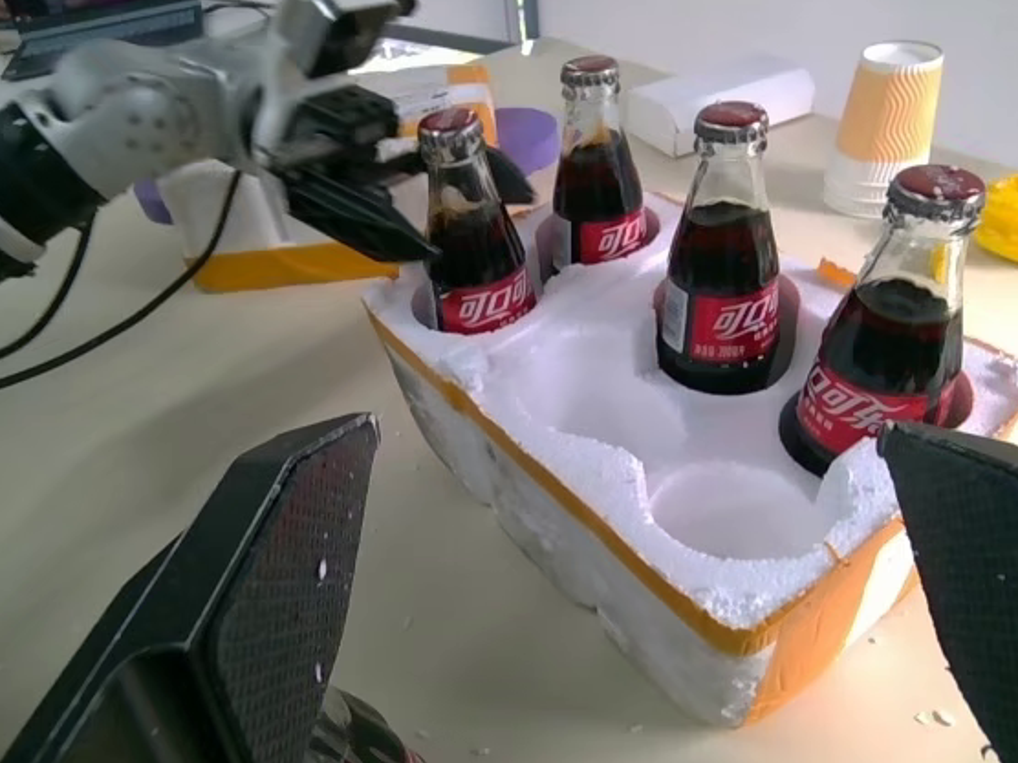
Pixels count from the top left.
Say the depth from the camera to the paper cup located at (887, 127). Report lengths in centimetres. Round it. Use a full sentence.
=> The z-distance from the camera to the paper cup located at (887, 127) is 52 centimetres.
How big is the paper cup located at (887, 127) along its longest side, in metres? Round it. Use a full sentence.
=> End to end, the paper cup located at (887, 127) spans about 0.13 metres.
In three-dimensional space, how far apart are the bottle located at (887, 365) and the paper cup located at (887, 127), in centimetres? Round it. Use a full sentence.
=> In the real scene, the bottle located at (887, 365) and the paper cup located at (887, 127) are separated by 35 centimetres, point to point.
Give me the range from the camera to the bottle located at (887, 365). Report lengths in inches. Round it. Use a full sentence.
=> Seen from the camera, the bottle located at (887, 365) lies at a depth of 10 inches.
